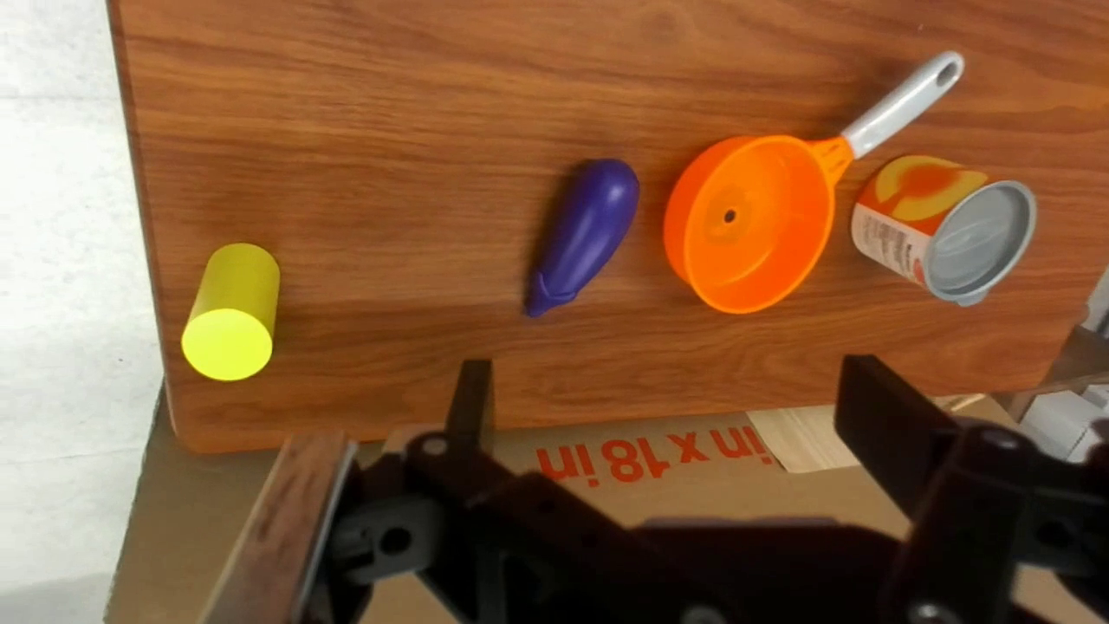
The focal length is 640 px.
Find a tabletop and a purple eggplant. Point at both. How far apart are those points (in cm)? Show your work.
Tabletop: at (364, 173), depth ~ 27.2 cm
Purple eggplant: at (589, 230), depth ~ 28.1 cm
Offset in the image plane ~ 9.9 cm
Depth offset = 28.1 - 27.2 = 0.9 cm
Distance = sqrt(offset in the image plane**2 + depth offset**2) = sqrt(9.9**2 + 0.9**2) = 9.9 cm
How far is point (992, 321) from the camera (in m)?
0.43
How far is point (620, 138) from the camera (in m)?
0.29
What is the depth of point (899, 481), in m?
0.13
